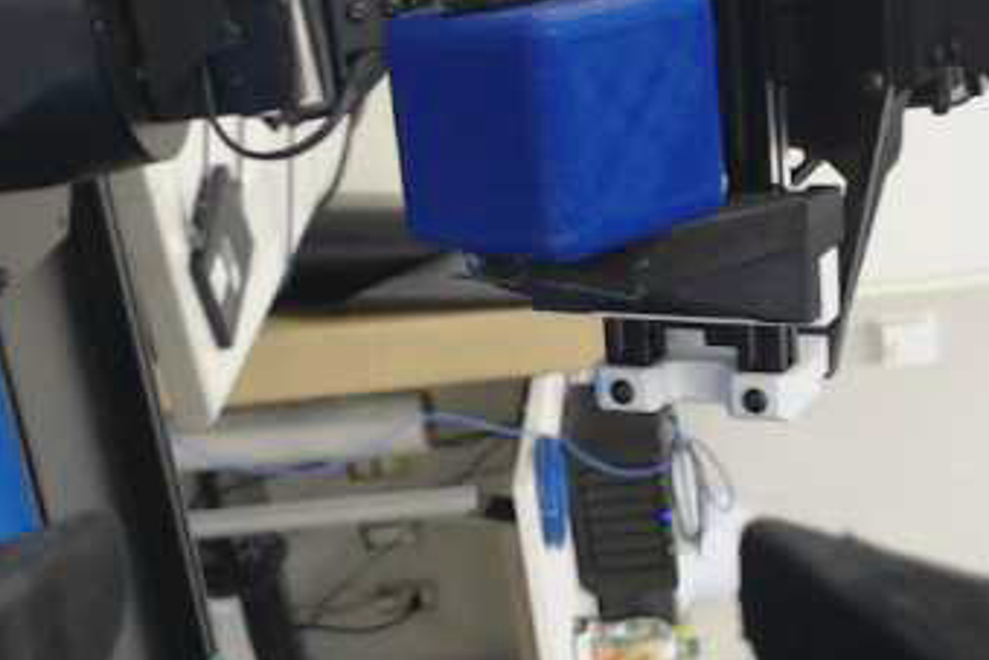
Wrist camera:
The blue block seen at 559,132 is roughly 5.2 centimetres across.
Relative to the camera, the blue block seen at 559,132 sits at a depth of 29.0 centimetres.
